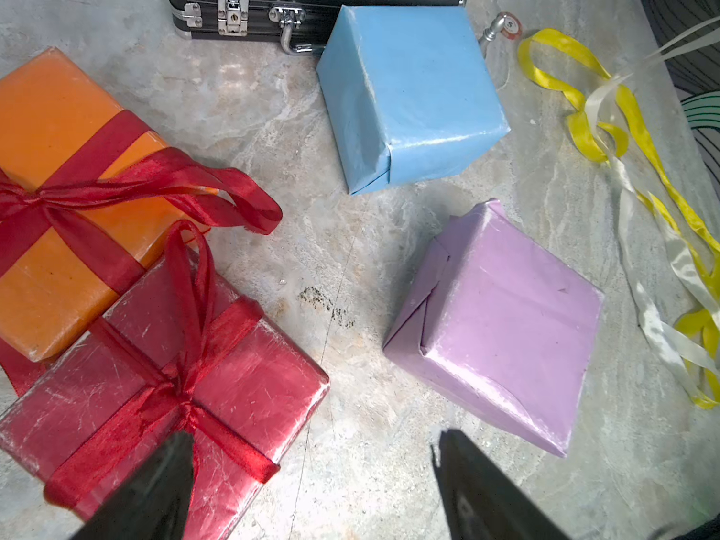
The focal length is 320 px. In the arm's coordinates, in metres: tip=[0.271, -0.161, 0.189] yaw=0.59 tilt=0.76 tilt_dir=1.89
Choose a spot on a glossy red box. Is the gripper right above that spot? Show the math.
Glossy red box: at (250, 388)
Where the gripper would land: (271, 394)
Error right in the image ≈ -0.014 m
Error up in the image ≈ 0.003 m
Image right, in the arm's axes = (cos(yaw), sin(yaw)) = (cos(0.59), sin(0.59)) = (0.831, 0.556)
Image up, in the arm's axes = (-sin(yaw), cos(yaw)) = (-0.556, 0.831)
Move = error right × image right + error up × image up = -0.014 × (0.831, 0.556) + 0.003 × (-0.556, 0.831) = (-0.013, -0.005) m
Goal = tip + move = (0.271, -0.161) + (-0.013, -0.005) = (0.258, -0.166) m
Length of the move = √((-0.013)² + (-0.005)²) = 0.014 m
Lined up (within 0.02 m)? 0.014 < 0.02, so yes
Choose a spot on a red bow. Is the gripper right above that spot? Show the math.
Red bow: at (180, 398)
Where the gripper would land: (271, 394)
Error right in the image ≈ -0.051 m
Error up in the image ≈ 0.001 m
Image right, in the arm's axes = (cos(yaw), sin(yaw)) = (cos(0.59), sin(0.59)) = (0.831, 0.556)
Image up, in the arm's axes = (-sin(yaw), cos(yaw)) = (-0.556, 0.831)
Move = error right × image right + error up × image up = -0.051 × (0.831, 0.556) + 0.001 × (-0.556, 0.831) = (-0.043, -0.028) m
Goal = tip + move = (0.271, -0.161) + (-0.043, -0.028) = (0.228, -0.189) m
Length of the move = √((-0.043)² + (-0.028)²) = 0.051 m
Lined up (within 0.02 m)? 0.051 ≥ 0.02, so no
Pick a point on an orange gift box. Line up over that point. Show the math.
Orange gift box: at (26, 115)
Where the gripper would land: (271, 394)
Error right in the image ≈ -0.153 m
Error up in the image ≈ 0.153 m
Image right, in the arm's axes = (cos(yaw), sin(yaw)) = (cos(0.59), sin(0.59)) = (0.831, 0.556)
Image up, in the arm's axes = (-sin(yaw), cos(yaw)) = (-0.556, 0.831)
Move = error right × image right + error up × image up = -0.153 × (0.831, 0.556) + 0.153 × (-0.556, 0.831) = (-0.212, 0.042) m
Goal = tip + move = (0.271, -0.161) + (-0.212, 0.042) = (0.059, -0.119) m
Length of the move = √((-0.212)² + 0.042²) = 0.216 m
Lined up to begin with (within 0.02 m)? 0.216 ≥ 0.02, so no
